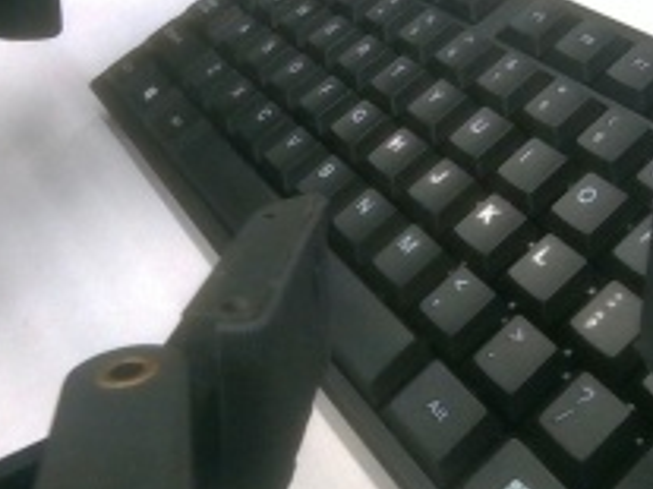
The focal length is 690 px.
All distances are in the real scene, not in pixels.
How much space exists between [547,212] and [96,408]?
123mm

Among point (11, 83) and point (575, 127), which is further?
point (11, 83)

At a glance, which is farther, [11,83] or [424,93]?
[11,83]

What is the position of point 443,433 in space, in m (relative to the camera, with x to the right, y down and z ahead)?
(0.024, 0.038, 0.140)

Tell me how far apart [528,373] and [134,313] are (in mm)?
129

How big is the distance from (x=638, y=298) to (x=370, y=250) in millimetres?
66

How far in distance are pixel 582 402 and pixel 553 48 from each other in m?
0.102

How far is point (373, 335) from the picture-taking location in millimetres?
159

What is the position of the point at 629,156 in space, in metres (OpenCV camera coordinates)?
(0.073, -0.021, 0.156)

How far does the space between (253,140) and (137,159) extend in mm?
68

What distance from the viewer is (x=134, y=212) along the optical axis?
247 mm

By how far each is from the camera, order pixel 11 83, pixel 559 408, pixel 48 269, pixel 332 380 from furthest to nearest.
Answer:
pixel 11 83
pixel 48 269
pixel 332 380
pixel 559 408

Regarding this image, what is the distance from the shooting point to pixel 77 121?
0.961 ft

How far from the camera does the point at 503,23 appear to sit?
0.202 meters

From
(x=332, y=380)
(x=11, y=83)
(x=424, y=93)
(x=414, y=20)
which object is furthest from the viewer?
(x=11, y=83)

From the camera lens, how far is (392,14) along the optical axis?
0.221 meters

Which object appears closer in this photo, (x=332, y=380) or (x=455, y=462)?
(x=455, y=462)

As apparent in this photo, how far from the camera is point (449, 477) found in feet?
0.447

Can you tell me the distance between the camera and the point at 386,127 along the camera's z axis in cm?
19.5

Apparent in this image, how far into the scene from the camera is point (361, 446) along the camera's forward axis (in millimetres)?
167

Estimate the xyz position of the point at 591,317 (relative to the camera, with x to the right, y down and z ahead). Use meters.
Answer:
(0.055, 0.015, 0.138)

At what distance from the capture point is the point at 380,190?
0.621ft

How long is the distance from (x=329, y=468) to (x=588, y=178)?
0.092 metres
